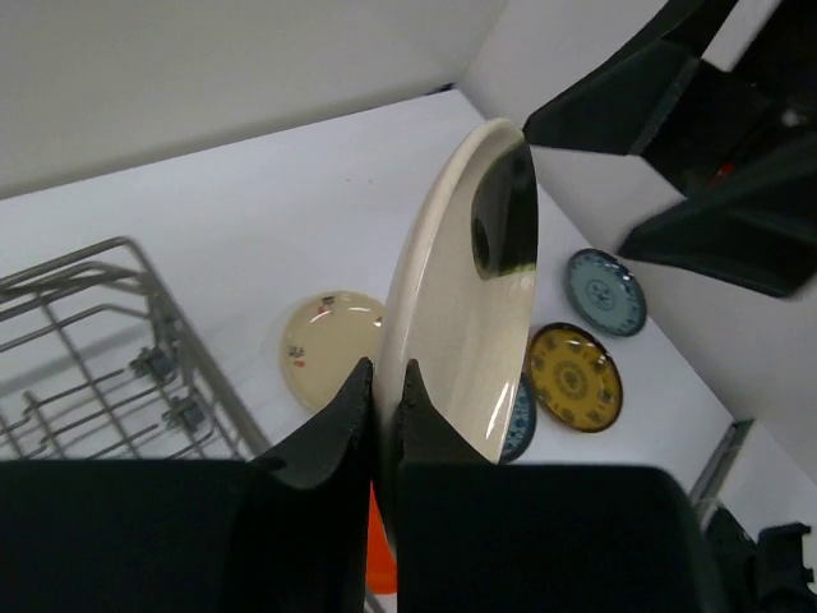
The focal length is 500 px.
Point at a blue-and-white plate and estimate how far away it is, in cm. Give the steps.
Pixel: (605, 294)
Edges: (570, 257), (641, 329)
Size in pixels = √((641 − 570)² + (329 − 257)²) = 101 px
Actual size ≈ 15.1 cm
Distance from the camera = focal length × actual size / size in pixels = 500 × 15.1 / 101 = 74.8 cm
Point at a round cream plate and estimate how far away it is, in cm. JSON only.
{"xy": [333, 331], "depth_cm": 55.4}
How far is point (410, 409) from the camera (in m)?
0.103
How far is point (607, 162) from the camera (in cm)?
75.8
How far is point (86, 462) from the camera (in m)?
0.034
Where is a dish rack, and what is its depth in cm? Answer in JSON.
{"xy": [109, 376], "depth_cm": 44.1}
